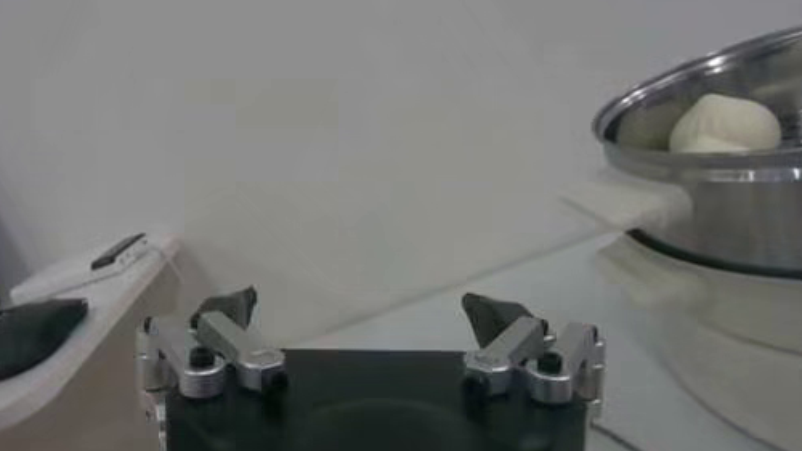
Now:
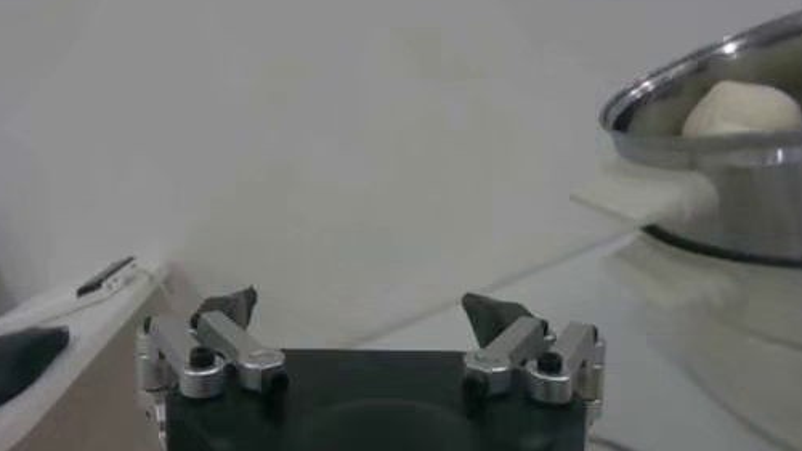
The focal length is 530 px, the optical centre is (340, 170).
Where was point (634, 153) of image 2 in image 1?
[621, 162]
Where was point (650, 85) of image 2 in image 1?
[640, 94]
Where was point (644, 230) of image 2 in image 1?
[626, 233]
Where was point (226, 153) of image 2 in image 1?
[237, 137]
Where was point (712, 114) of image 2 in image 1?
[697, 126]
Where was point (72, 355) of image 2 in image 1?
[93, 324]
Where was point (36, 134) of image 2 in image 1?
[52, 112]
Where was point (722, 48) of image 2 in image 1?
[708, 63]
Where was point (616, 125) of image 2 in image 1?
[607, 133]
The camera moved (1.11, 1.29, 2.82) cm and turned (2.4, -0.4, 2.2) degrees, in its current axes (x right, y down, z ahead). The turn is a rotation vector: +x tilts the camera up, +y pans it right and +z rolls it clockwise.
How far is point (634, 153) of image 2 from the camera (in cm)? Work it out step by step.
Same point in image 1: (621, 162)
Lens distortion: small
Corrected for the turn = (621, 162) rotated by (-2.4, 0.4, -2.2) degrees = (626, 173)
Shift in y = 173 - 153 = 20 px
Pixels from centre = 173 - 170 = 3 px
Depth = (focal length * move down - pixels from centre * move ahead) / shift = (530 * 1.29 - 3 * 2.82) / 20 = (683.7 - 8.46) / 20 = 675.24 / 20 = 33.8 cm
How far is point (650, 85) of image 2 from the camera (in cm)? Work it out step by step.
Same point in image 1: (640, 94)
Lens distortion: small
Corrected for the turn = (640, 94) rotated by (-2.4, 0.4, -2.2) degrees = (641, 105)
Shift in y = 105 - 85 = 20 px
Pixels from centre = 105 - 170 = -65 px
Depth = (focal length * move down - pixels from centre * move ahead) / shift = (530 * 1.29 - (-65) * 2.82) / 20 = (683.7 - (-183.3)) / 20 = 867 / 20 = 43.4 cm
